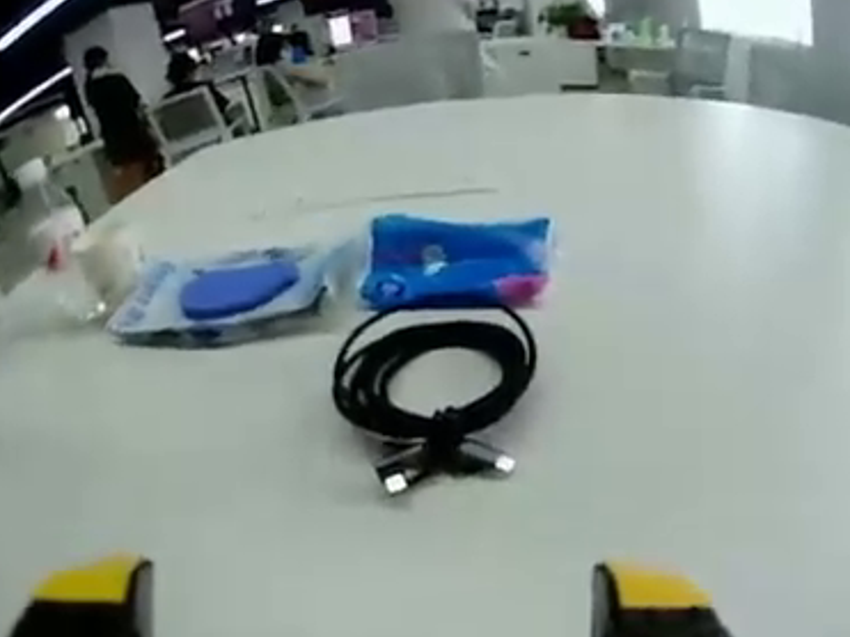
| the blue disc at x=232, y=292 observed depth (cm) | 37.6 |
| the blue packet at x=425, y=260 size along longest axis (cm) | 12.8 |
| sensor-to-blue packet at x=425, y=260 distance (cm) | 34.6 |
